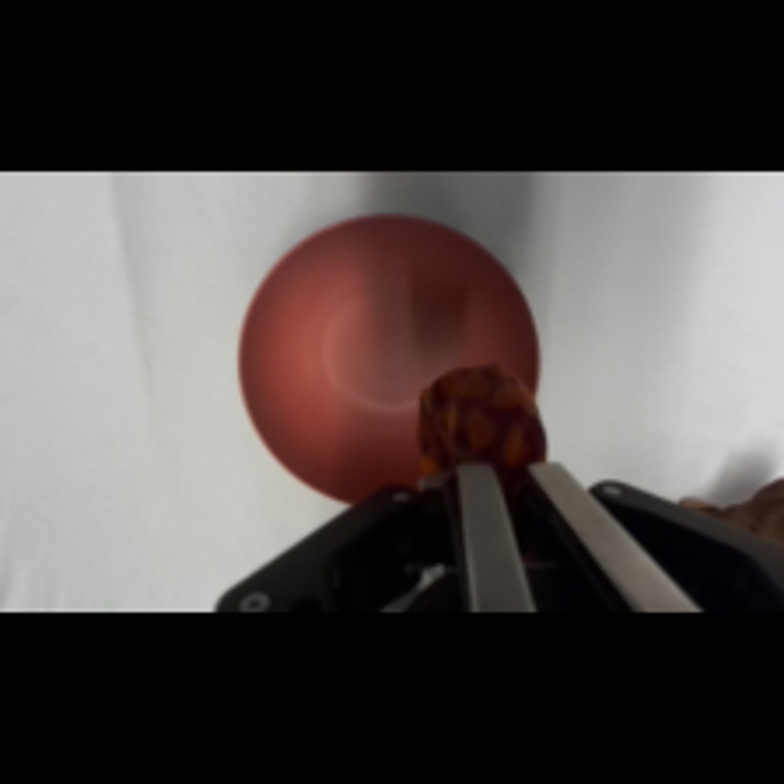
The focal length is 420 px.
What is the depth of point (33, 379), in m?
0.306
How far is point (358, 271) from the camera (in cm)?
26.9
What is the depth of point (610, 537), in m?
0.084
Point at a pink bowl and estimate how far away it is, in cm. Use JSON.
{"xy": [341, 341], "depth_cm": 29.2}
